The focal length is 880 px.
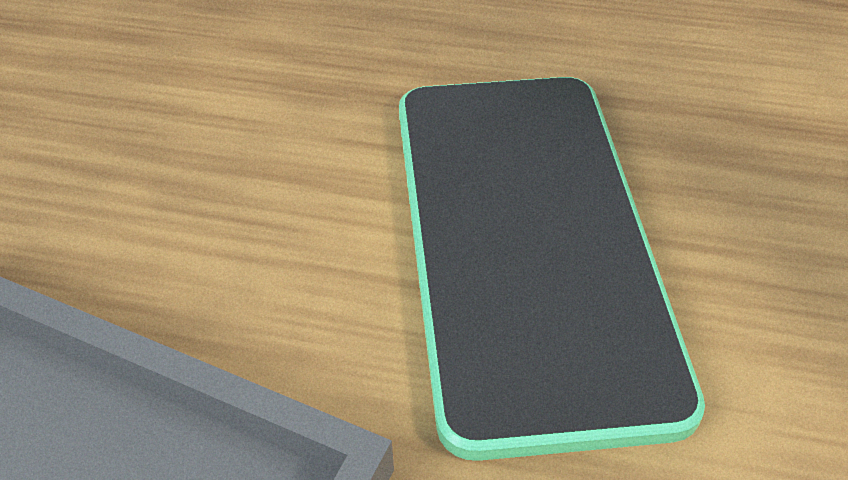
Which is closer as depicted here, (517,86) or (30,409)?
(30,409)

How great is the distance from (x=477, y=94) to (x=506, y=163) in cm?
3.6

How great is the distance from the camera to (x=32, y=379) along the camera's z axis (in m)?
0.23

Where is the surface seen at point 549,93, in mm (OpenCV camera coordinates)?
(43, -51, 304)

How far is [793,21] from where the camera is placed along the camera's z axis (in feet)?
1.13

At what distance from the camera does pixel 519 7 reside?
0.35 meters

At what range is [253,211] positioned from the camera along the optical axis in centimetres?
27.9

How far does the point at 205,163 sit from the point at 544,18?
14.6cm

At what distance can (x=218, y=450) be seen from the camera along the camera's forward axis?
220 millimetres

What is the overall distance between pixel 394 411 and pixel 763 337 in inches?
4.13

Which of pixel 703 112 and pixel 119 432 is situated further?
pixel 703 112

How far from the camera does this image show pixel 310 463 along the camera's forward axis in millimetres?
218

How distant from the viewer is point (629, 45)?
0.34 metres

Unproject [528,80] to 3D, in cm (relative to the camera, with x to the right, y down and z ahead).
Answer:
(3.7, -5.6, 30.9)

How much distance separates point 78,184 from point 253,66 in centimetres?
7.9

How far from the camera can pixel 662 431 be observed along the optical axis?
21.8cm

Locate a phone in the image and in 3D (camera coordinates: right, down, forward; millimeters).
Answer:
[537,276], at (32, 10, 250)

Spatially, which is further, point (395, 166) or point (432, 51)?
point (432, 51)
